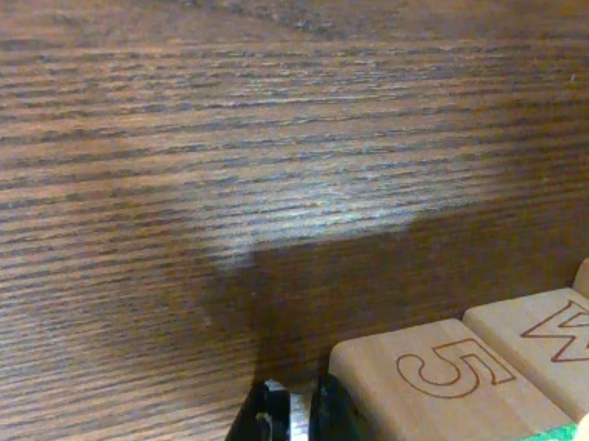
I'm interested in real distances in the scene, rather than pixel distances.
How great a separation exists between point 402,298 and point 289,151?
4.0 cm

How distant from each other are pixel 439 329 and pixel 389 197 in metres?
0.032

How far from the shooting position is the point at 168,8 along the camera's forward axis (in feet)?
0.209

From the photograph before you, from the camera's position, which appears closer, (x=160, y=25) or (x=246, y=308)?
(x=160, y=25)

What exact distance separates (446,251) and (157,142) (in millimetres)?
59

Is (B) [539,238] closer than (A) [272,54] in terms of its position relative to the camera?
No

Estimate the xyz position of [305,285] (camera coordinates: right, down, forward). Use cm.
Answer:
(0.2, 1.1, 8.8)

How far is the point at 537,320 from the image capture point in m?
0.102

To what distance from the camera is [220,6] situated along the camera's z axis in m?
0.066

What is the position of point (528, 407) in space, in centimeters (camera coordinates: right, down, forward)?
(3.9, 3.1, 8.2)

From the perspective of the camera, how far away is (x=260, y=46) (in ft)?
0.229

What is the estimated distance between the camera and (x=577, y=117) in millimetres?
96

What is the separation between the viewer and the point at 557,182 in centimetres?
10.1

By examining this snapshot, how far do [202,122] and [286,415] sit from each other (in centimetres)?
5.7

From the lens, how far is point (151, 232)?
0.074m

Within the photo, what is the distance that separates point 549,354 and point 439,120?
0.048 meters

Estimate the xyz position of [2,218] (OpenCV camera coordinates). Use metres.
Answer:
(-0.039, 0.000, 0.066)

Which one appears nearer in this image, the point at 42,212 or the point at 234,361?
the point at 42,212

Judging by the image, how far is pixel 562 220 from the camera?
0.106m

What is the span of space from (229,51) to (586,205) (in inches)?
3.27

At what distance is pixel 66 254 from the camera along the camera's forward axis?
0.071 m
